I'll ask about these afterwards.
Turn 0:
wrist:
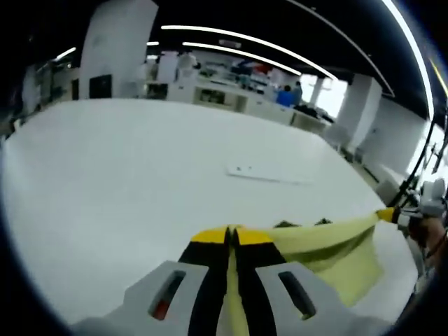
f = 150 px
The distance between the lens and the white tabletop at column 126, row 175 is 246mm.
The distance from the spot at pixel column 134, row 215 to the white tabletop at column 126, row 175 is 103mm.
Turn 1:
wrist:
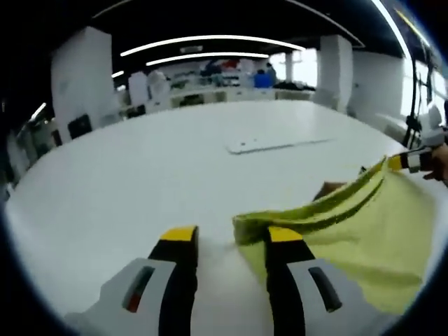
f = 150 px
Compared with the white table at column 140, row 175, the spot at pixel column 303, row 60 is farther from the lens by 3590mm.
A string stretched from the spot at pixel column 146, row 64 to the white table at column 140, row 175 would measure 6273mm.
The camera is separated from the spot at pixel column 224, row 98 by 1996mm.
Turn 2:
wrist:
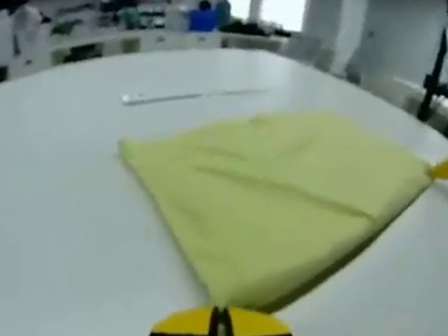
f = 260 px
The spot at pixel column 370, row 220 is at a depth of 185mm.
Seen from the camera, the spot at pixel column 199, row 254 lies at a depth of 146mm.
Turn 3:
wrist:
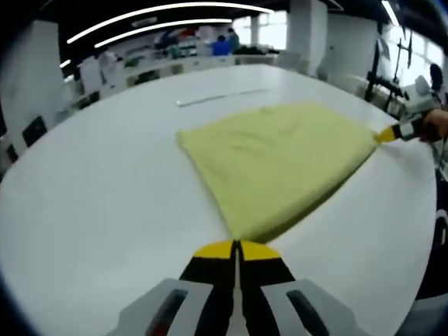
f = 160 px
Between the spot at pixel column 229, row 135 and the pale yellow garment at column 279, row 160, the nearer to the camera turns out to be the pale yellow garment at column 279, row 160.
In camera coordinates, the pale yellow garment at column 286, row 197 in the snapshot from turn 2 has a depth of 197mm.
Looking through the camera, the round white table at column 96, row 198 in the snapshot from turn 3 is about 176mm away.
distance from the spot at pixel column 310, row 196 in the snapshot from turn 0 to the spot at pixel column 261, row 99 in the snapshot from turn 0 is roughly 2003mm
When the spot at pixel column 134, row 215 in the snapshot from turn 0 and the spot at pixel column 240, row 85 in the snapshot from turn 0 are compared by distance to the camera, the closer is the spot at pixel column 134, row 215 in the snapshot from turn 0.
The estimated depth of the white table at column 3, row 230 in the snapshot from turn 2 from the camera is 145mm.
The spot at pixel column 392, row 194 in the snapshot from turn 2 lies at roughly 223mm from the camera.
